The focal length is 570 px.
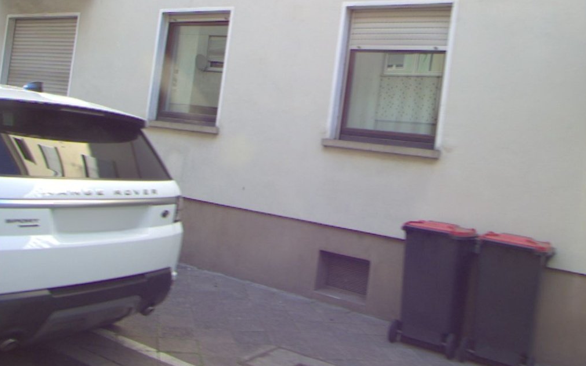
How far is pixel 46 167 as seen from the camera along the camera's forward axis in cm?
313

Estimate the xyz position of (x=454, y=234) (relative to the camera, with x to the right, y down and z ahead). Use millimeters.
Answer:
(1348, 414, 4761)

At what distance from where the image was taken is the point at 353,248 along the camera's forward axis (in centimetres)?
601

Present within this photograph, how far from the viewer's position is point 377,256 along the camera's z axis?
585 cm

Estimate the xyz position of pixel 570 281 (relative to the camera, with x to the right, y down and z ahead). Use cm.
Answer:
(238, 81, 490)

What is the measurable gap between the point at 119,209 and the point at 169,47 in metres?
4.77

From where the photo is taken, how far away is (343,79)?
623 cm

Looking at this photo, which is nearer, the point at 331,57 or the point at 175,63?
the point at 331,57

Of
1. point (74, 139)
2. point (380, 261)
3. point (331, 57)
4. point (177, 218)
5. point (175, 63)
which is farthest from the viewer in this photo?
point (175, 63)

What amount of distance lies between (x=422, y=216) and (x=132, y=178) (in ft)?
10.1

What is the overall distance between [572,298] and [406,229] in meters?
1.58

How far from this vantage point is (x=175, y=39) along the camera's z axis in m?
7.84

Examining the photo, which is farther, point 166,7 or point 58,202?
point 166,7

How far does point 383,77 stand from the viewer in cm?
651

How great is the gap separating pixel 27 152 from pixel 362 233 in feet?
11.8

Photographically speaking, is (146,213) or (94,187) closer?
(94,187)

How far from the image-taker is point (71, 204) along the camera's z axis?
3152mm

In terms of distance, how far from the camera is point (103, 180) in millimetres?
3368

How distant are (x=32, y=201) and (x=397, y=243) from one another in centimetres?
368

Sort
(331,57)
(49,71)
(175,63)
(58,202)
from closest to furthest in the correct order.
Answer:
(58,202)
(331,57)
(175,63)
(49,71)

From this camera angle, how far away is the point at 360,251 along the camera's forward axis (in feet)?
19.6

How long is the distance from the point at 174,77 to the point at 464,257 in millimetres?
4927

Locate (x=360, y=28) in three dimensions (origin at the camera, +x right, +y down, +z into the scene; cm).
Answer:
(73, -162, 618)
